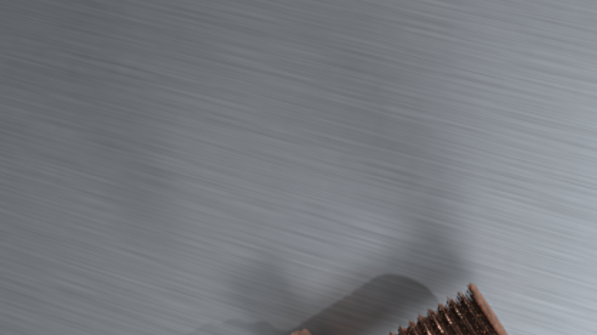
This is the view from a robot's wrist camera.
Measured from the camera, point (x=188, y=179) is 225 mm away.
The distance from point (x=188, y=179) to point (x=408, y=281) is 79 mm.
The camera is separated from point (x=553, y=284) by 203 mm.
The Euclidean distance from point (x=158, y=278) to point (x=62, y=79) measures 76 mm.
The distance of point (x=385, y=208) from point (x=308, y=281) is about 34 mm.
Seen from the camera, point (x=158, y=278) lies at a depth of 227 mm.
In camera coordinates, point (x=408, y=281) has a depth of 211 mm.
